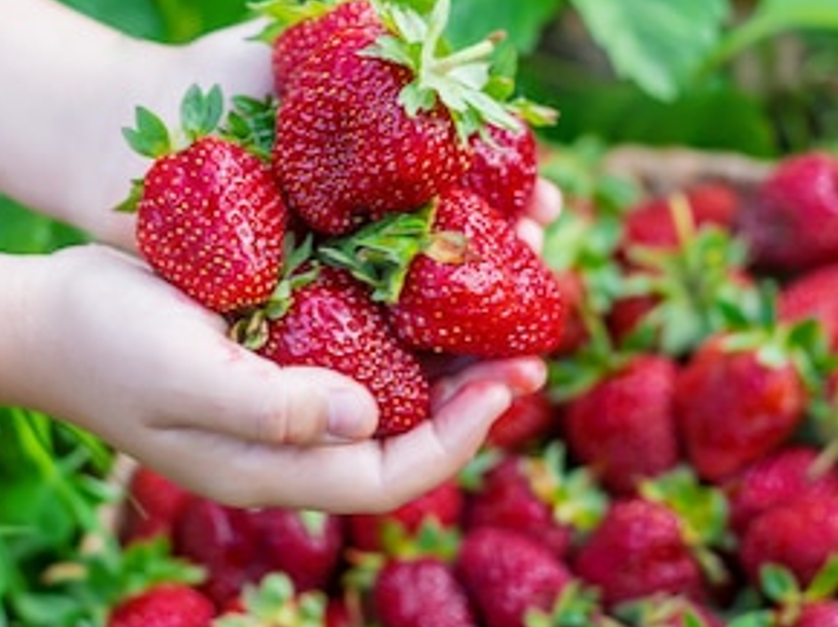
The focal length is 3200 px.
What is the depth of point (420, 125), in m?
0.726
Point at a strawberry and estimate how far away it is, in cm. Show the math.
Location: (382, 119)
Opposite edges: (290, 200), (489, 39)
Size in the image = √((489 − 290)² + (200 − 39)²) = 256 px
True size ≈ 5.9 cm
Depth = focal length × true size / size in the image = 3200 × 5.9 / 256 = 73.8 cm
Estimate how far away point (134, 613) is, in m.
0.870
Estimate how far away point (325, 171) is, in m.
0.739
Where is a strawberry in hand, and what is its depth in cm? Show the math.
Location: (209, 203)
Opposite edges: (186, 93), (235, 310)
Size in the image = √((235 − 186)² + (310 − 93)²) = 222 px
True size ≈ 5.1 cm
Depth = focal length × true size / size in the image = 3200 × 5.1 / 222 = 73.5 cm
